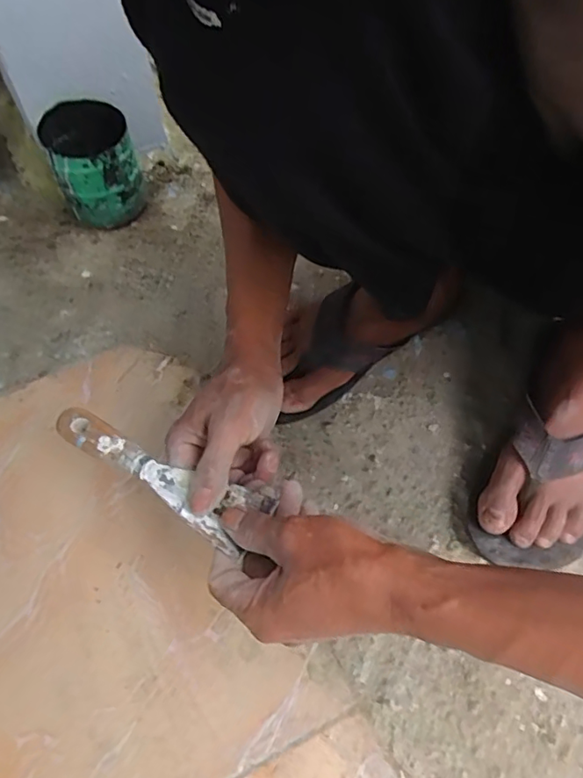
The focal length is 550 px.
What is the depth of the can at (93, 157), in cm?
64.5
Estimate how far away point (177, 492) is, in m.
0.37
